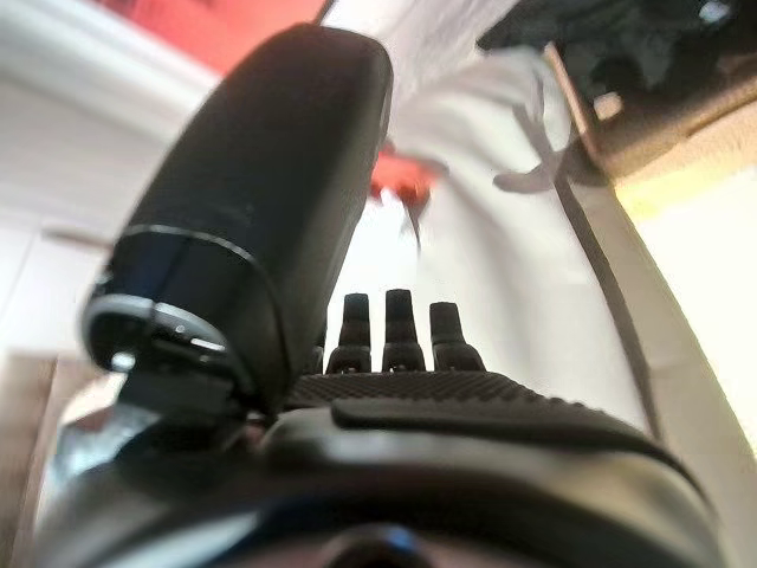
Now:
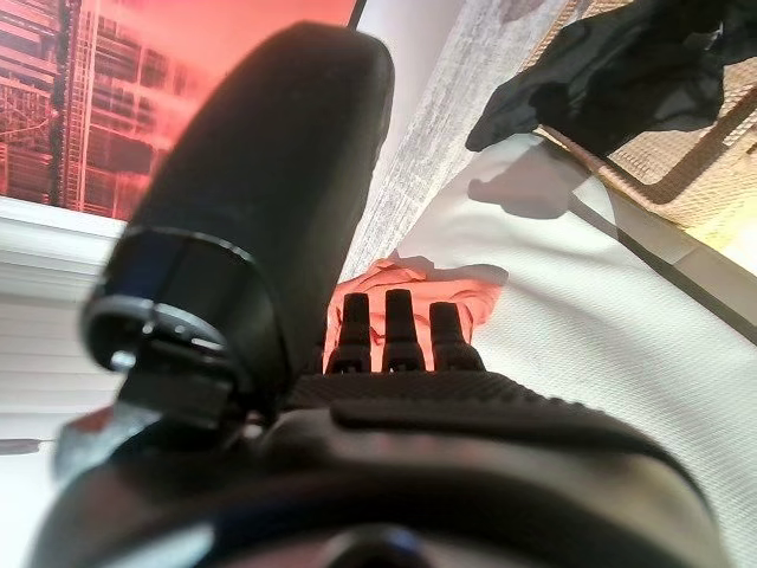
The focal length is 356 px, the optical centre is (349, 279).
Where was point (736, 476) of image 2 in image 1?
[525, 348]
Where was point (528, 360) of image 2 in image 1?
[427, 241]
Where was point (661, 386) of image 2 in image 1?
[510, 282]
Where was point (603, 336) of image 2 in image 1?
[490, 239]
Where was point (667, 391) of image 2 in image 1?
[512, 286]
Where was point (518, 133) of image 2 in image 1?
[523, 47]
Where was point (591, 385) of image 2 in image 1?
[462, 268]
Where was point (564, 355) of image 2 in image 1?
[454, 244]
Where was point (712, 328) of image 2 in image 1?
[572, 256]
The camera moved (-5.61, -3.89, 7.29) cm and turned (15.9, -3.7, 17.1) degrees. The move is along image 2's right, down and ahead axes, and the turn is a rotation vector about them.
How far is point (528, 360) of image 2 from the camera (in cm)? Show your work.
In image 1: (427, 241)
Lens distortion: small
Without the rotation = (427, 241) rotated by (-15.9, 3.7, -17.1) degrees = (451, 314)
Parallax in x = 451 - 528 = -77 px
Pixels from centre = 451 - 349 = 102 px
Depth = (focal length * move right - pixels from centre * move ahead) / parallax = (356 * (-5.61) - 102 * 7.29) / (-77) = (-1997.16 - 743.58) / (-77) = -2740.74 / (-77) = 35.6 cm
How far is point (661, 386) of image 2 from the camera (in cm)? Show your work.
In image 1: (510, 282)
Lens distortion: small
Without the rotation = (510, 282) rotated by (-15.9, 3.7, -17.1) degrees = (551, 329)
Parallax in x = 551 - 661 = -110 px
Pixels from centre = 551 - 349 = 202 px
Depth = (focal length * move right - pixels from centre * move ahead) / parallax = (356 * (-5.61) - 202 * 7.29) / (-110) = (-1997.16 - 1472.58) / (-110) = -3469.74 / (-110) = 31.5 cm
